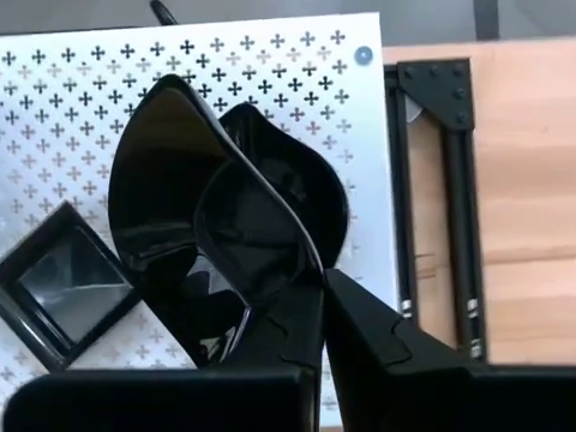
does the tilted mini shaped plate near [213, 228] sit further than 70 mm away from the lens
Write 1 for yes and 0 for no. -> 1
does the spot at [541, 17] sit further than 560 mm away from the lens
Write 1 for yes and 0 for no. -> 1
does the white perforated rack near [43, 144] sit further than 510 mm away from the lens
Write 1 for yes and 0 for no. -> 0
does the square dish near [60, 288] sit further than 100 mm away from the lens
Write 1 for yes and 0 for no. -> 1
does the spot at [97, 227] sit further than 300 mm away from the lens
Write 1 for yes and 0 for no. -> 0
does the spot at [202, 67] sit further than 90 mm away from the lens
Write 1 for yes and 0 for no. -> 1
